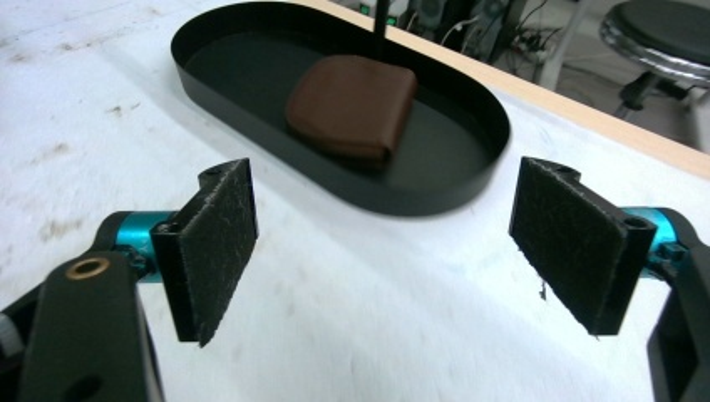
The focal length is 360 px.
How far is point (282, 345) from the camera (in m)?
0.177
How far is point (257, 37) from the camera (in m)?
0.367
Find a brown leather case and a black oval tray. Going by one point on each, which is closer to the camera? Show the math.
Brown leather case: at (349, 106), depth ≈ 26.0 cm
Black oval tray: at (246, 47), depth ≈ 35.3 cm
Comparison: 26.0 < 35.3
Closer: brown leather case
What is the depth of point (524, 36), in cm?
170.2
